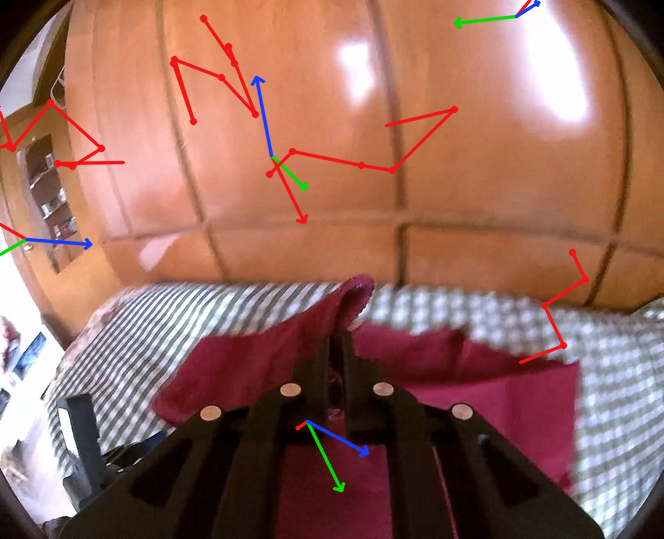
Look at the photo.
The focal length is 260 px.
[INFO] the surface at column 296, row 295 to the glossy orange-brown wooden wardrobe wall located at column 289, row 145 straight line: 243 millimeters
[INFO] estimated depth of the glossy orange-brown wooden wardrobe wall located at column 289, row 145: 344 millimeters
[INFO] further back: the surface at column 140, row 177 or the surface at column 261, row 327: the surface at column 140, row 177
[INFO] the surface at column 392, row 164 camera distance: 314 millimeters
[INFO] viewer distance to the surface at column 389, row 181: 329 millimeters
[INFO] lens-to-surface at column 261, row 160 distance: 371 millimeters
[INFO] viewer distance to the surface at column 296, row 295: 429 millimeters
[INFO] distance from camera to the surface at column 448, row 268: 368 millimeters
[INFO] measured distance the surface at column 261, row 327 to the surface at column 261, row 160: 268 millimeters
